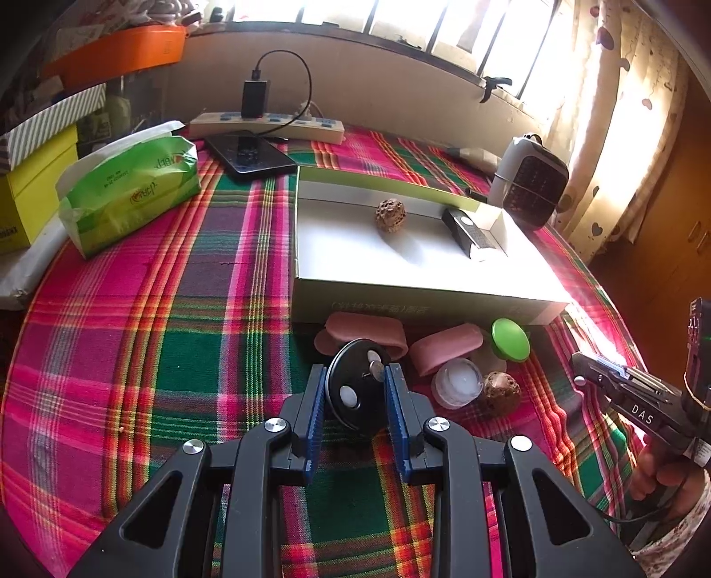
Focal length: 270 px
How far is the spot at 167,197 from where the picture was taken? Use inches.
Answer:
6.7 in.
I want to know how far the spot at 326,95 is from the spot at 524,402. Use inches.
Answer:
21.5 in.
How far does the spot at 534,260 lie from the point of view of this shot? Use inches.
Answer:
9.0 in.
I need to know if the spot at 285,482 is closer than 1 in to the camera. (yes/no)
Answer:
No.
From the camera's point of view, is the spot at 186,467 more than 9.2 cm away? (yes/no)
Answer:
No.
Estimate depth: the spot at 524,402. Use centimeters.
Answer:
15.0 cm.
